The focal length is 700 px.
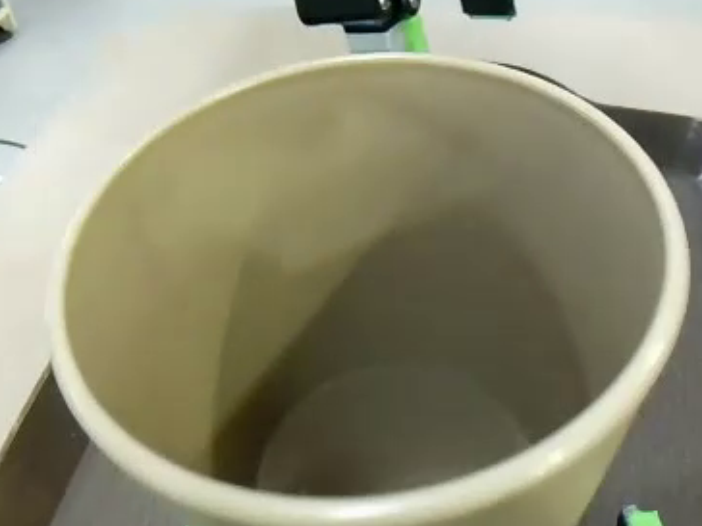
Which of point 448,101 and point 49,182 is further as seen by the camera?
point 49,182

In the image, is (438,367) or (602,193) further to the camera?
(438,367)

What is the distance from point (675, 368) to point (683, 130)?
0.147 meters

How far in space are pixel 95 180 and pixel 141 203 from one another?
325 millimetres

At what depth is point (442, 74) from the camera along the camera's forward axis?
0.111 meters

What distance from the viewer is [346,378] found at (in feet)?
0.502

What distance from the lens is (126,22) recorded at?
8.949 feet

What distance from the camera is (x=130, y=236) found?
0.342 ft

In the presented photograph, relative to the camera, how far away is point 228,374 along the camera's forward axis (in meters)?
0.131

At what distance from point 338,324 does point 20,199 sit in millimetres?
335

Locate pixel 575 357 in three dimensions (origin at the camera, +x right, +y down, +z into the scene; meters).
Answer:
(0.041, 0.017, 0.122)

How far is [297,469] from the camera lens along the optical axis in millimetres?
151

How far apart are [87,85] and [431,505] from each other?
50.7cm

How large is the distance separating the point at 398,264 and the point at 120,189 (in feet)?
0.187

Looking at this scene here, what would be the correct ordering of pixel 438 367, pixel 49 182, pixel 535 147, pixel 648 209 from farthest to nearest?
pixel 49 182 > pixel 438 367 > pixel 535 147 > pixel 648 209

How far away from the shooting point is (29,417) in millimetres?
248

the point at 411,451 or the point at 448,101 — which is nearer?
the point at 448,101

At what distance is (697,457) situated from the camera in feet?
0.744

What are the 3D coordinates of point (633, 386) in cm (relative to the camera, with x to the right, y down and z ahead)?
(2.9, 1.3, 6.8)

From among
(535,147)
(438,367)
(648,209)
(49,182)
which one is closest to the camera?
(648,209)

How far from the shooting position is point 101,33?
106.42 inches

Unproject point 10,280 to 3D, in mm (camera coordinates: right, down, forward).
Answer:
(-187, 6, 353)

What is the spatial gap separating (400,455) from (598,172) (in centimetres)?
8.5
